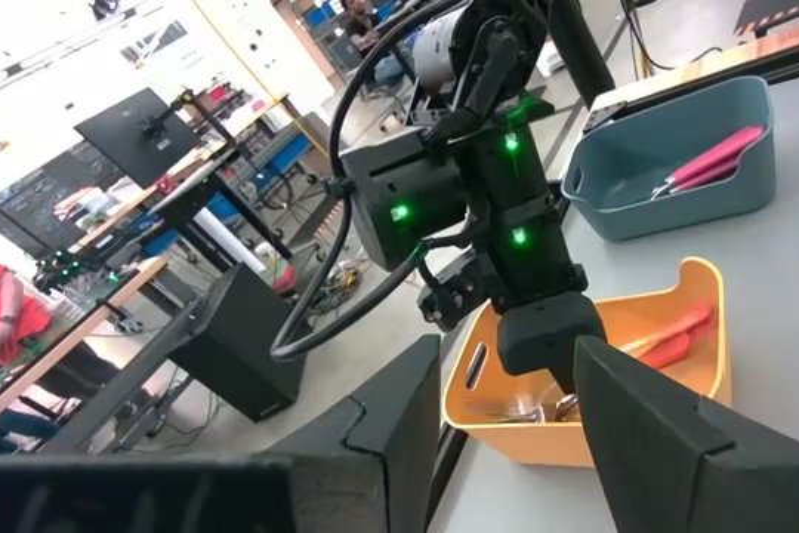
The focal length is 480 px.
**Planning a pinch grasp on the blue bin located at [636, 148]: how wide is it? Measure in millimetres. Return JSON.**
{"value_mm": 203}

